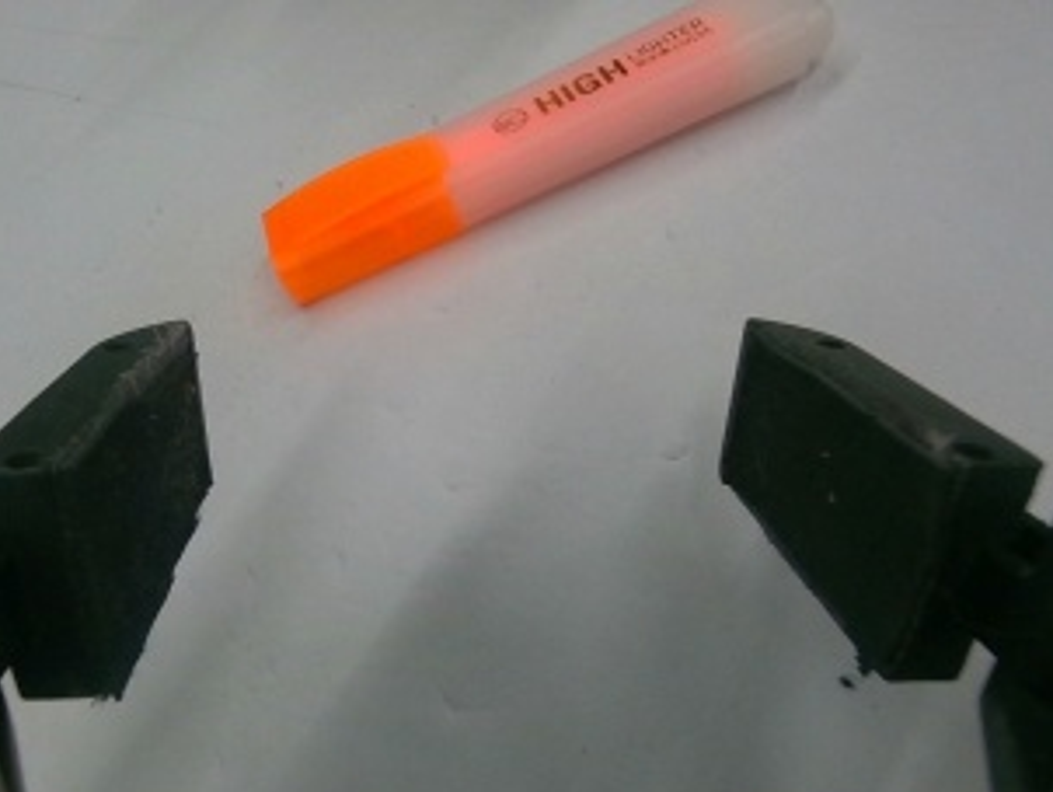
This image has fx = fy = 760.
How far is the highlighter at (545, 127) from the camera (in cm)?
16.6
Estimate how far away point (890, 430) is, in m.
0.08
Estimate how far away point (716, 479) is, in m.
0.12
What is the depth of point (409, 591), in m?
0.12
